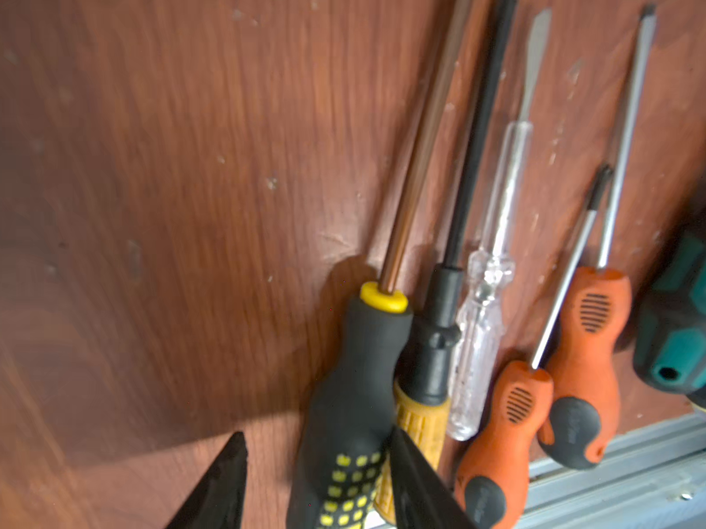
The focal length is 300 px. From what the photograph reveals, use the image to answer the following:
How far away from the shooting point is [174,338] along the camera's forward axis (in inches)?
3.18

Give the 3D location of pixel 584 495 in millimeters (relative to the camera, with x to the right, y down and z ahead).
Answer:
(152, 143, 212)

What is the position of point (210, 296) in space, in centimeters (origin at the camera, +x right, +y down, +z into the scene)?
(-4.1, 0.9, 8.0)

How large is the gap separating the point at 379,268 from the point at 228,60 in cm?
6.5

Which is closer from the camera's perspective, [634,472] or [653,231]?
[653,231]

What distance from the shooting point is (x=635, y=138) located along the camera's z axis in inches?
4.32

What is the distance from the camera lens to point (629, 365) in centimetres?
16.5

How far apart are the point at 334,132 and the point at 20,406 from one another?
0.112 m

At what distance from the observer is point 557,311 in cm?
12.3

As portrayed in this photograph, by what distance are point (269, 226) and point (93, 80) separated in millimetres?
46

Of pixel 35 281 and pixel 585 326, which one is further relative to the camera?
pixel 585 326

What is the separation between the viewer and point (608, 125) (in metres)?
0.104

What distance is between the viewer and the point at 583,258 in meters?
0.123

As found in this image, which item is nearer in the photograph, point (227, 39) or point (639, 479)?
point (227, 39)

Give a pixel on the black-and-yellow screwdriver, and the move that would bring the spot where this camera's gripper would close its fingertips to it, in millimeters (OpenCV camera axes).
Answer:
[361, 366], offset (13, -24, -4)

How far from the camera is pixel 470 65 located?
0.082 meters

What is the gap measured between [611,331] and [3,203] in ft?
0.601

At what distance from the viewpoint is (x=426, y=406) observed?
9.9 centimetres
